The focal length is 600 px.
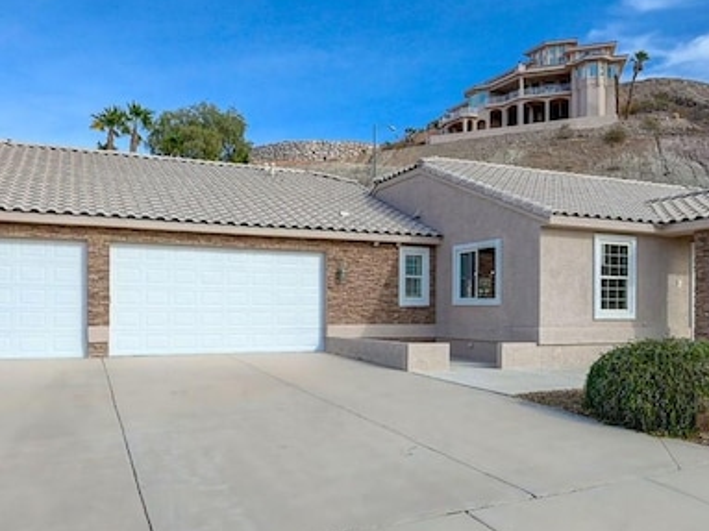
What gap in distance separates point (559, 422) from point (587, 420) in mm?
436

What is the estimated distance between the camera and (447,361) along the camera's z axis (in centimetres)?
1232

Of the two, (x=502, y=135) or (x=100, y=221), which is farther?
(x=502, y=135)

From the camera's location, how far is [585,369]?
43.0 ft

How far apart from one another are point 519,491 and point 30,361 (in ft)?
34.4

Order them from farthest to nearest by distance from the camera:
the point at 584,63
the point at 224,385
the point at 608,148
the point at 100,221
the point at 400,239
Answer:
the point at 584,63 > the point at 608,148 > the point at 400,239 > the point at 100,221 > the point at 224,385

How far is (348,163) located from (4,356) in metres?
47.1

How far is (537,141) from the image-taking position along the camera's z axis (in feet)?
186

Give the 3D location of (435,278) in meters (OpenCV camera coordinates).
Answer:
(2.23, 0.36, 16.77)

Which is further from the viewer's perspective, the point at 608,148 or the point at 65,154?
the point at 608,148

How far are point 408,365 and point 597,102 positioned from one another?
57.7 m

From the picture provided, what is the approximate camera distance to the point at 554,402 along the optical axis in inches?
355

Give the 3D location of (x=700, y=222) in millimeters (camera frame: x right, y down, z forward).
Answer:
(7892, -973, 14154)

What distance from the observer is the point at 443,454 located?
20.4ft

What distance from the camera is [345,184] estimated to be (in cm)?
2081

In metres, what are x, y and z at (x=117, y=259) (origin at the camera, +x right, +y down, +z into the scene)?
(-5.31, -0.12, 13.19)

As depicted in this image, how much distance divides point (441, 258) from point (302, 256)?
395 cm

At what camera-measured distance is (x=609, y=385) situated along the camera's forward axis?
309 inches

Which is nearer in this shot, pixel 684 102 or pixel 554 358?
pixel 554 358

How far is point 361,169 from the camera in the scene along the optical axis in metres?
52.8

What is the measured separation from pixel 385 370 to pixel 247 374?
9.04 ft

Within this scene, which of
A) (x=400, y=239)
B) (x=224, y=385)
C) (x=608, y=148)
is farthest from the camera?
(x=608, y=148)

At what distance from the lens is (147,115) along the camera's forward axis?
3771 cm
